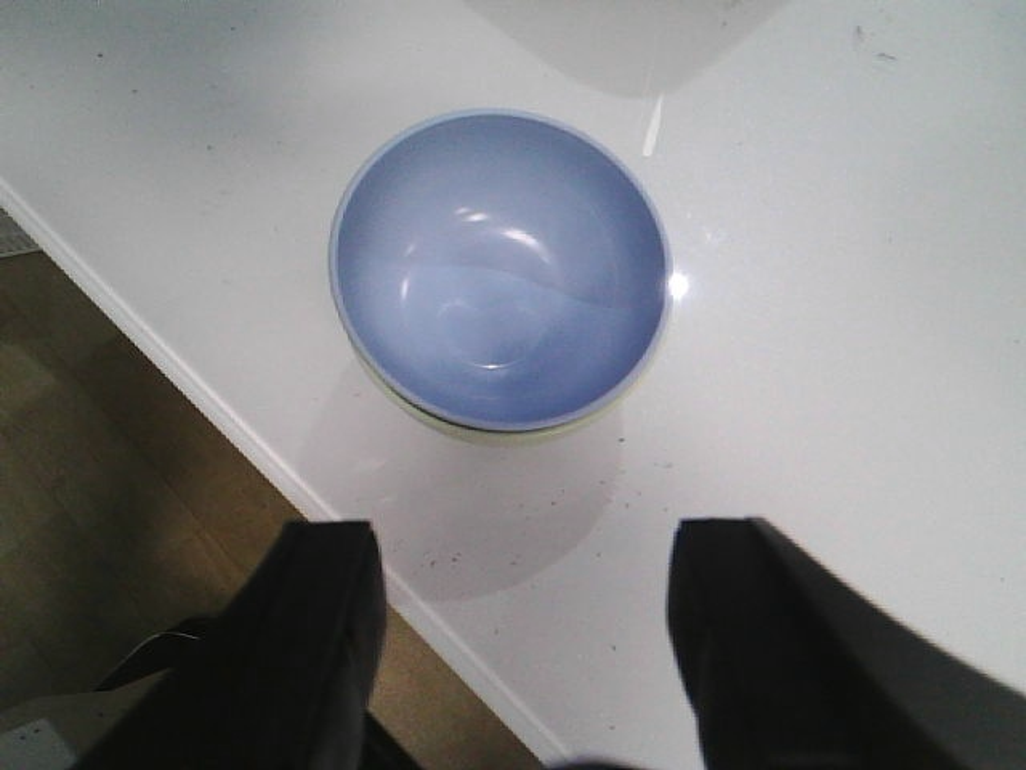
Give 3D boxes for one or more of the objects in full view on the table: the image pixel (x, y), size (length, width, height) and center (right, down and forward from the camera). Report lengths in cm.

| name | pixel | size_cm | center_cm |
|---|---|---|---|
| blue bowl | [497, 271] | [12.8, 12.0, 8.2] | [-0.4, -3.9, 33.7] |

